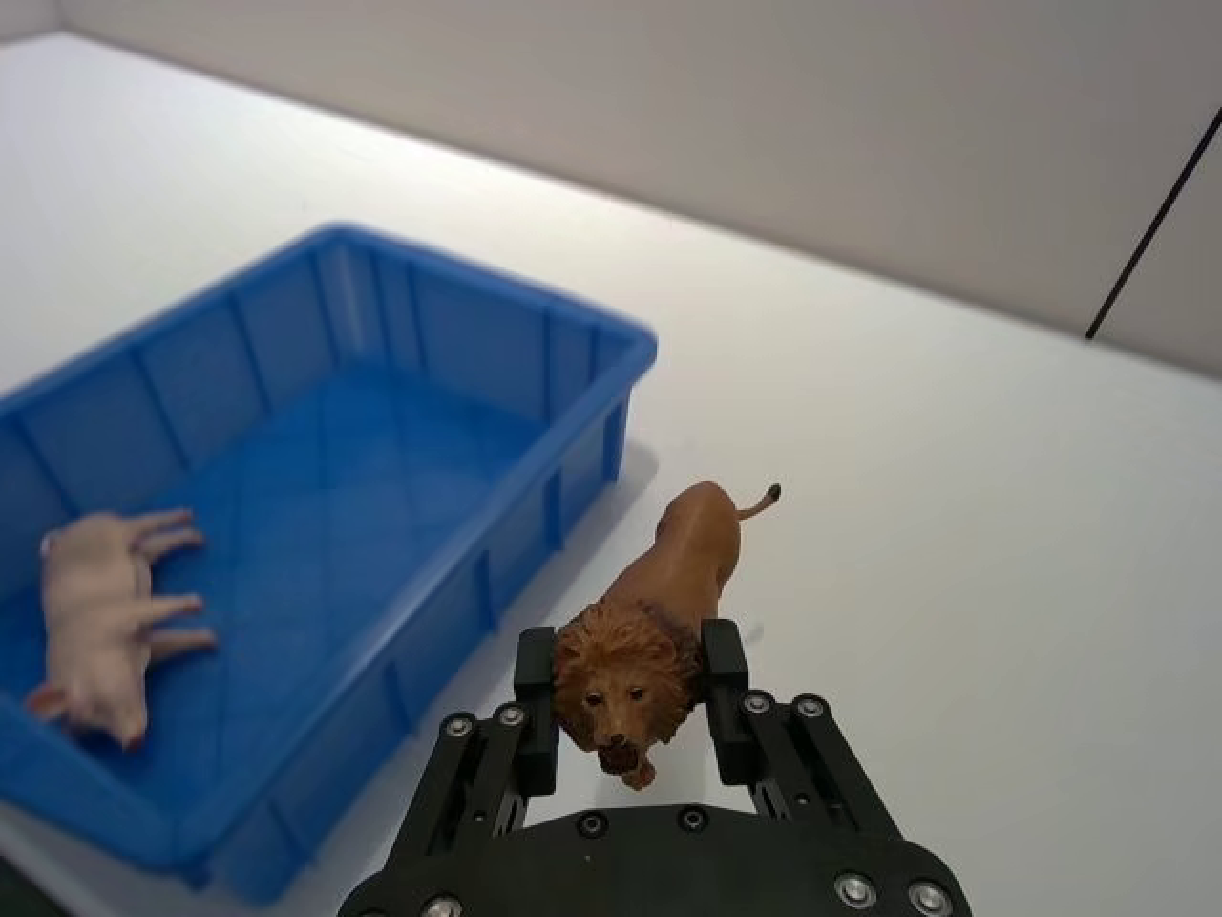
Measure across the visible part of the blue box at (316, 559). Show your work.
True span ≈ 17.9 cm
Endpoints: (72, 363), (455, 670)
Apparent span = √((455 − 72)² + (670 − 363)²) = 491 px
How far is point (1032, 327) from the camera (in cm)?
47.1
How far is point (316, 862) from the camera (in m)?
0.221
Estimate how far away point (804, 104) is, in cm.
47.0
